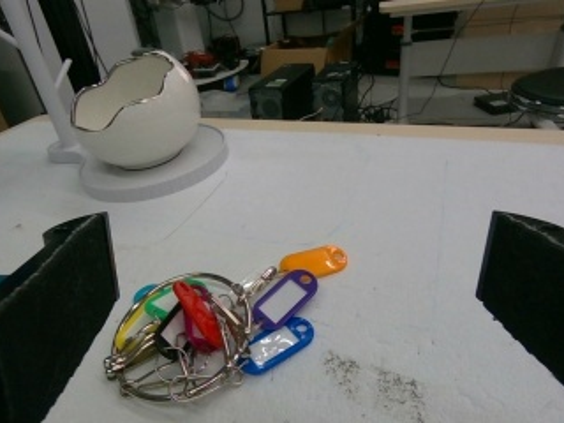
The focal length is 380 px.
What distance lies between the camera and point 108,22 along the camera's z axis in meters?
1.76

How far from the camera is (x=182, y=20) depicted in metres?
2.72

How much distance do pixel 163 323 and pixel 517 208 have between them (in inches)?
10.39

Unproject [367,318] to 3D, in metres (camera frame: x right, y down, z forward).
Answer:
(0.049, 0.062, 0.226)

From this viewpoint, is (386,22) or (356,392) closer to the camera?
(356,392)

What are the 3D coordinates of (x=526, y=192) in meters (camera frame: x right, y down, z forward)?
(0.190, -0.014, 0.311)

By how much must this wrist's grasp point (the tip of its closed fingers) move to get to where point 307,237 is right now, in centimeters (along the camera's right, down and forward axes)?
(1.8, 1.3, 18.1)

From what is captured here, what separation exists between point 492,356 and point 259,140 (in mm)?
327

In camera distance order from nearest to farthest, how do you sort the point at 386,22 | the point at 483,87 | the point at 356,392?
the point at 356,392, the point at 483,87, the point at 386,22

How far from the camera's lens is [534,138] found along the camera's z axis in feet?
1.28

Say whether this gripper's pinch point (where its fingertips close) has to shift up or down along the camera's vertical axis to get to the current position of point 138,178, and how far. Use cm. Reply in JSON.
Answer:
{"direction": "up", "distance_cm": 3.9}

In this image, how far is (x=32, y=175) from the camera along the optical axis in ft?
1.47

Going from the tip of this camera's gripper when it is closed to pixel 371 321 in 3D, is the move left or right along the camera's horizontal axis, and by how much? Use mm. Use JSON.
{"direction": "right", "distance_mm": 50}

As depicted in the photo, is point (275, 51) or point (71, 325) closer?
point (71, 325)

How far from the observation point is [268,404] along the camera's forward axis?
188 mm

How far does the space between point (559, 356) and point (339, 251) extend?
19.5cm

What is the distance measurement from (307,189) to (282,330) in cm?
15.9

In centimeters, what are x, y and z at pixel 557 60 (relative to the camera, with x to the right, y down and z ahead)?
(112.3, -61.6, 163.6)

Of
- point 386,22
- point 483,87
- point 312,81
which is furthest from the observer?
point 386,22

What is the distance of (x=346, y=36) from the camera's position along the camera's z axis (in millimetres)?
2608

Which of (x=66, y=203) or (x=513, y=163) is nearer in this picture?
(x=513, y=163)

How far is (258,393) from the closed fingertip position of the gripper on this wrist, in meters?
0.12

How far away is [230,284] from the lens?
0.797 feet

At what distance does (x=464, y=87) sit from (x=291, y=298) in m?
2.48

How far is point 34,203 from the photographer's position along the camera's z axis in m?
0.39

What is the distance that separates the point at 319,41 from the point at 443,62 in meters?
1.06

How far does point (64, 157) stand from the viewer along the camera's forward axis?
0.47m
